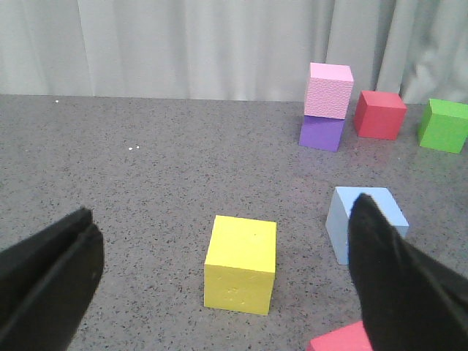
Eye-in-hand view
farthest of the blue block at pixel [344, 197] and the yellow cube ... the blue block
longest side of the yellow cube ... 8 cm
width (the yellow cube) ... 6 cm
